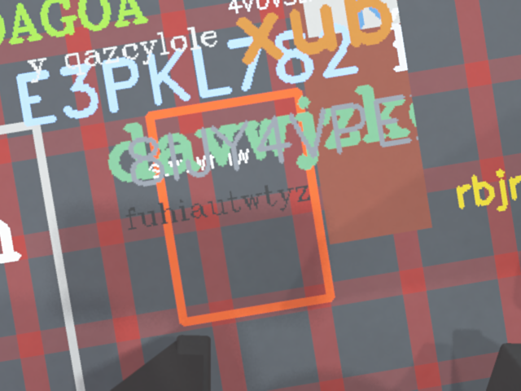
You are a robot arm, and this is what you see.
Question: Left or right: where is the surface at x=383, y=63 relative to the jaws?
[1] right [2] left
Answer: [1]

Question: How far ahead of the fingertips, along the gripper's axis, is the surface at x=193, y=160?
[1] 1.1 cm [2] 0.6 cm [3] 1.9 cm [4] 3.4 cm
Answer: [4]

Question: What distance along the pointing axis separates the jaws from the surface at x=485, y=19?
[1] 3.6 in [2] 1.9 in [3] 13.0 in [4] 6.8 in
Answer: [2]

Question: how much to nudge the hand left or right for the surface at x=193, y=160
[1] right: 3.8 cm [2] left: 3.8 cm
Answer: [2]

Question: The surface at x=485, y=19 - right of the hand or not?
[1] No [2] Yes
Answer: [2]

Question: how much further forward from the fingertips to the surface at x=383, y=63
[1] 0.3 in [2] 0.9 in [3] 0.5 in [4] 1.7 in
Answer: [4]

